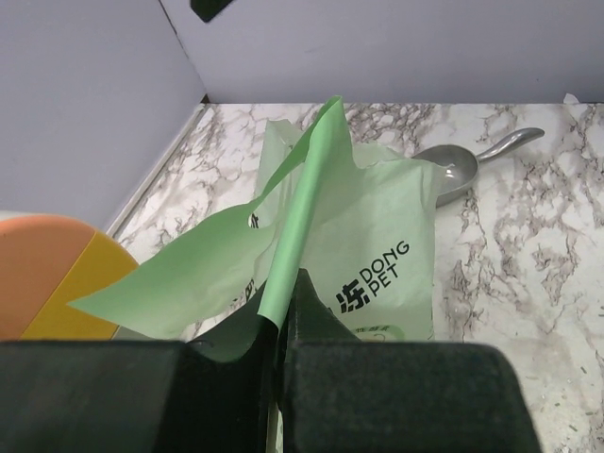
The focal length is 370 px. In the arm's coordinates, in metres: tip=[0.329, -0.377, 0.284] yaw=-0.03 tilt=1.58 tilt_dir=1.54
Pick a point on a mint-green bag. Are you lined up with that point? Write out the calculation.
Mint-green bag: pixel (341, 211)
Where the gripper would land, going straight down: (362, 428)
Gap right in the image ≈ 0.023 m (as if seen from straight overhead; perspective puts the point's pixel left of the landing spot)
Gap up in the image ≈ 0.039 m
Image right, in the arm's axes = (cos(yaw), sin(yaw)) = (cos(-0.03), sin(-0.03)) = (1.000, -0.030)
Image up, in the arm's axes = (-sin(yaw), cos(yaw)) = (0.030, 1.000)
Move = gap right * image right + gap up * image up = 0.023 * (1.000, -0.030) + 0.039 * (0.030, 1.000) = (0.024, 0.038) m
New position = tip + move = (0.329, -0.377) + (0.024, 0.038) = (0.353, -0.339) m
Length of the move = sqrt(0.024^2 + 0.038^2) = 0.045 m
Lined up (within 0.02 m)? 0.045 >= 0.02, so no
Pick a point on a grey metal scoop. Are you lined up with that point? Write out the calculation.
Grey metal scoop: pixel (460, 162)
Where the gripper would land, going straight down: (362, 428)
Gap right in the image ≈ 0.165 m
Gap up in the image ≈ 0.297 m
Image right, in the arm's axes = (cos(yaw), sin(yaw)) = (cos(-0.03), sin(-0.03)) = (1.000, -0.030)
Image up, in the arm's axes = (-sin(yaw), cos(yaw)) = (0.030, 1.000)
Move = gap right * image right + gap up * image up = 0.165 * (1.000, -0.030) + 0.297 * (0.030, 1.000) = (0.174, 0.292) m
New position = tip + move = (0.329, -0.377) + (0.174, 0.292) = (0.503, -0.085) m
Length of the move = sqrt(0.174^2 + 0.292^2) = 0.340 m
Lined up (within 0.02 m)? 0.340 >= 0.02, so no
